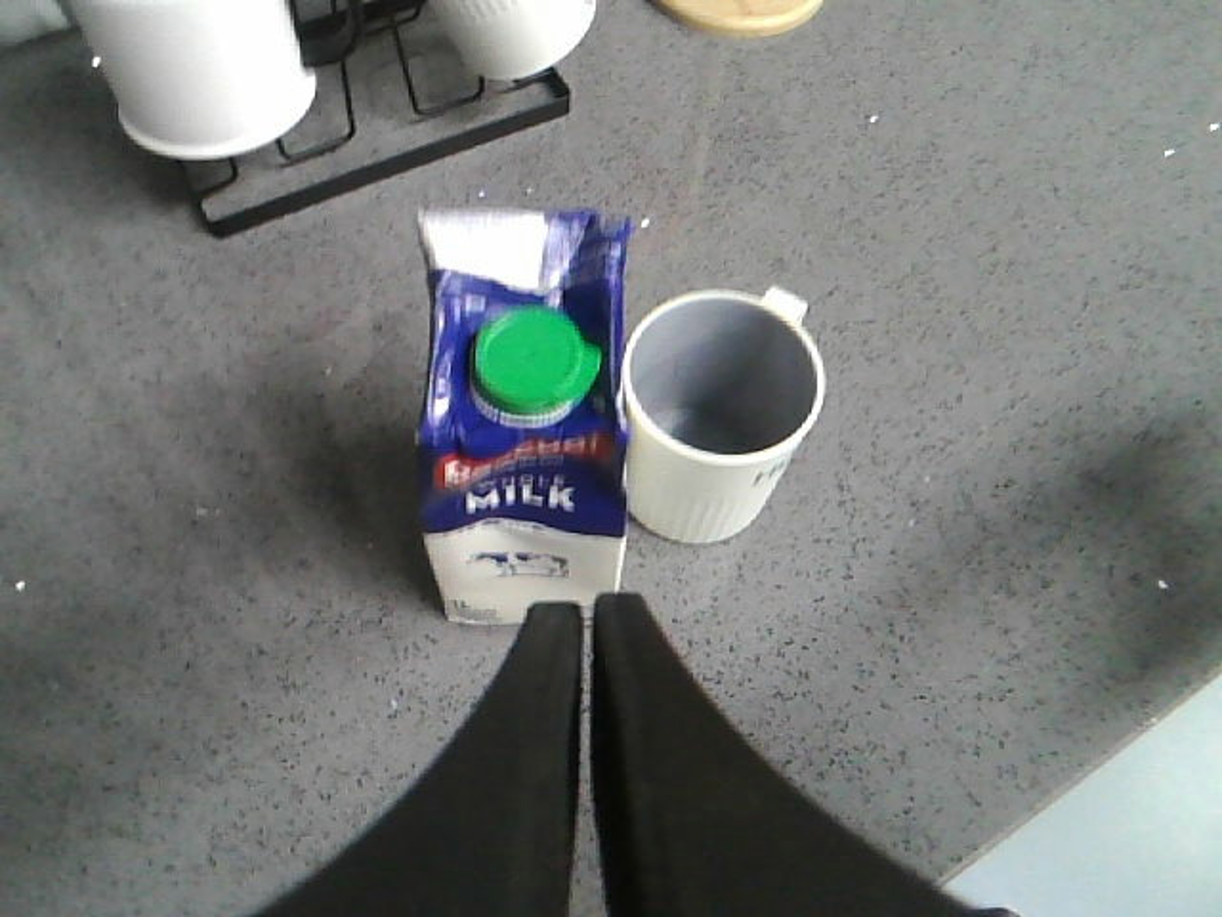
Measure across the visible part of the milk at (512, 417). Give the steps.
Actual size ≈ 5.7 cm
Edge pixels: (424, 417), (623, 417)
Size in pixels = 623 - 424 = 199 px
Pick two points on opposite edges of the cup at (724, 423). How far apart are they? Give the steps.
Actual size ≈ 11.6 cm
Edge pixels: (724, 291), (724, 539)
Size in pixels = 539 - 291 = 248 px
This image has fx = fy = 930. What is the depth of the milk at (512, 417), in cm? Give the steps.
Distance from the camera = focal length · actual size / size in pixels = 930 · 5.7 / 199 = 26.6 cm
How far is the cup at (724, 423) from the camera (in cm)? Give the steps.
Distance from the camera = focal length · actual size / size in pixels = 930 · 11.6 / 248 = 43.5 cm
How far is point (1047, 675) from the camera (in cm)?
41.9
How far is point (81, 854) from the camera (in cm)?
37.1
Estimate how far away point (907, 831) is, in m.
0.389
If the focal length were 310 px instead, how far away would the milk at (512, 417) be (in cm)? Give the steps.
Distance from the camera = focal length · actual size / size in pixels = 310 · 5.7 / 199 = 8.9 cm
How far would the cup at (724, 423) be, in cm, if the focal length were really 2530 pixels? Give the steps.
Distance from the camera = focal length · actual size / size in pixels = 2530 · 11.6 / 248 = 118.3 cm
